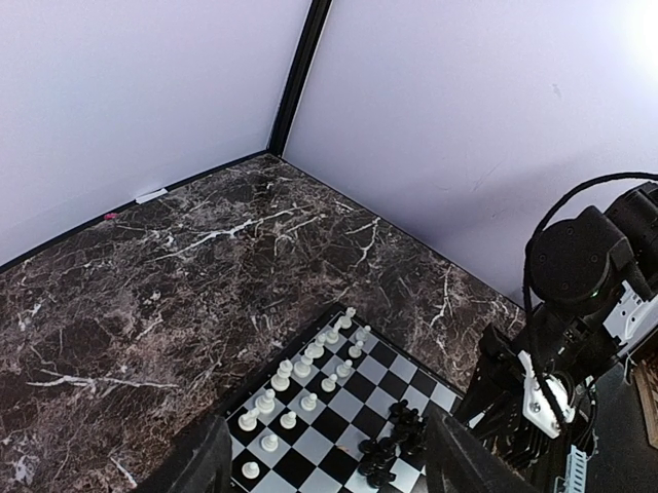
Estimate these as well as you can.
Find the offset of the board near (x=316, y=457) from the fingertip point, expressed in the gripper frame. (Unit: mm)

left by 7 millimeters, then down by 221 millimeters, then forward by 131 millimeters

